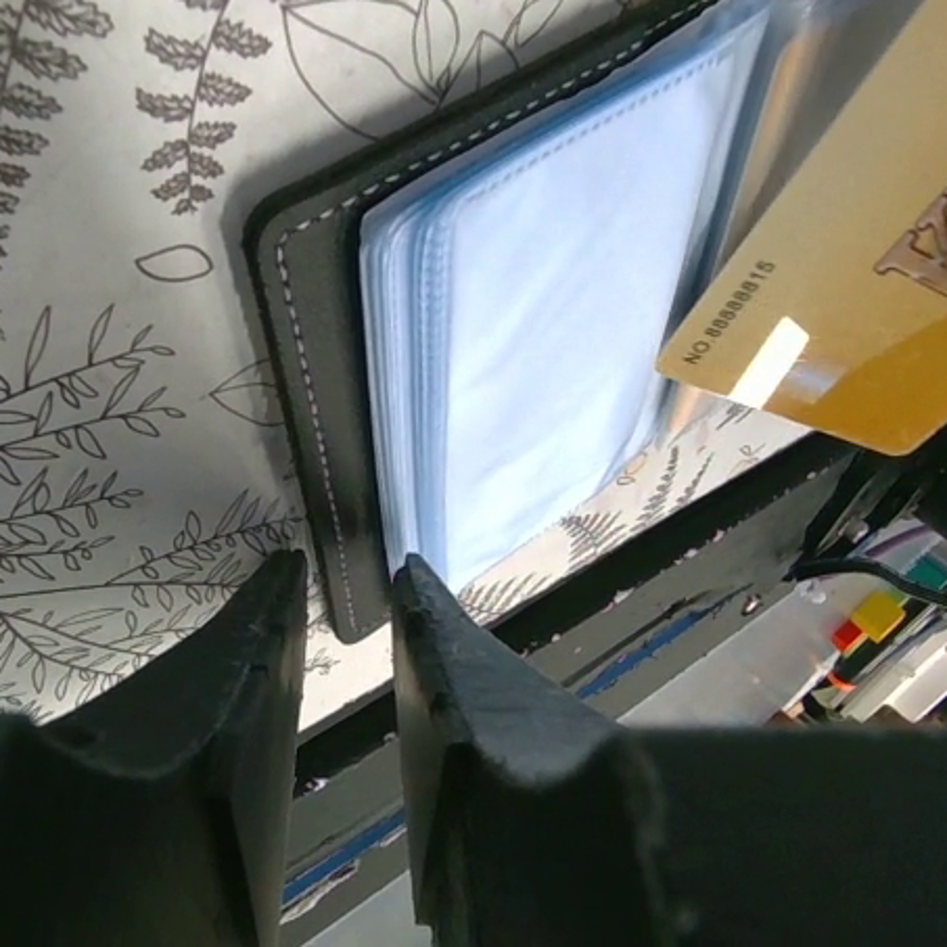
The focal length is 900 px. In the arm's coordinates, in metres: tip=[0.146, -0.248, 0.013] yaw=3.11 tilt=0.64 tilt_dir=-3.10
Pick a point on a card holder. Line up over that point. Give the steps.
Card holder: at (312, 362)
Where the gripper would land: (339, 564)
Gap right in the image ≈ -0.003 m
Gap up in the image ≈ 0.046 m
Image right, in the arm's axes = (cos(yaw), sin(yaw)) = (cos(3.11), sin(3.11)) = (-1.000, 0.032)
Image up, in the arm's axes = (-sin(yaw), cos(yaw)) = (-0.032, -1.000)
Move = gap right × image right + gap up × image up = -0.003 × (-1.000, 0.032) + 0.046 × (-0.032, -1.000) = (0.002, -0.046) m
Goal = tip + move = (0.146, -0.248) + (0.002, -0.046) = (0.148, -0.294) m
Length of the move = √(0.002² + (-0.046)²) = 0.046 m
Lined up before moving (within 0.02 m)? 0.046 ≥ 0.02, so no
